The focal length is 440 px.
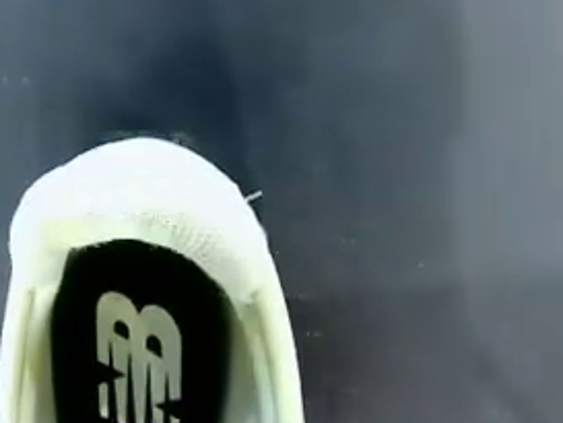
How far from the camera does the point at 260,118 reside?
7.92 inches

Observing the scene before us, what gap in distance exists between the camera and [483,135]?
0.240 m

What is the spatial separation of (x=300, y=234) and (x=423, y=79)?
0.392ft

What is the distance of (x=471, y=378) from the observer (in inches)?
8.44

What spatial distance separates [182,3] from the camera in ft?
0.664

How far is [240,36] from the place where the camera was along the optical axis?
0.678 ft

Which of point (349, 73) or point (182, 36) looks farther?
point (349, 73)

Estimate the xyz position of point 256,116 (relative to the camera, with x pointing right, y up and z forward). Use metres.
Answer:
(-0.010, 0.044, 0.201)

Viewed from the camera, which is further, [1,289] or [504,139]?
[504,139]

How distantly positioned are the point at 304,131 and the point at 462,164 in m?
0.096

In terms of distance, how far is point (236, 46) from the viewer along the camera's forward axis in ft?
0.673

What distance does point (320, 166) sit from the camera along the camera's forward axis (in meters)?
0.205

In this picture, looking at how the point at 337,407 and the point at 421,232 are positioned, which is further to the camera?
the point at 421,232

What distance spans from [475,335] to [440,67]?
14.8cm

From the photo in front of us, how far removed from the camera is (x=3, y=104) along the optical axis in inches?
6.68

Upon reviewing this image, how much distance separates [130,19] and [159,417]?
0.591 feet

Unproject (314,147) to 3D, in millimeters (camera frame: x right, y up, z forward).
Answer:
(16, 30, 206)
